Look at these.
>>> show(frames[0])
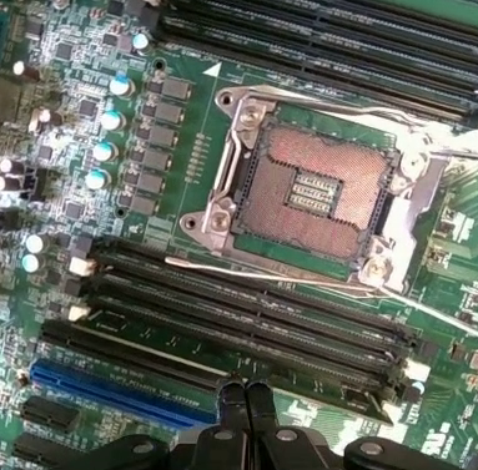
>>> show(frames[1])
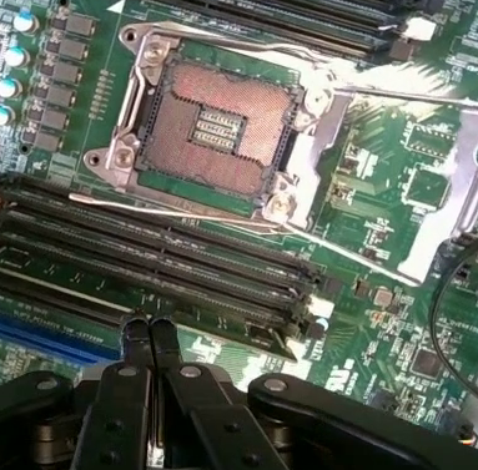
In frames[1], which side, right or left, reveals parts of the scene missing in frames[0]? right
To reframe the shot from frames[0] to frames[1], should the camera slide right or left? right
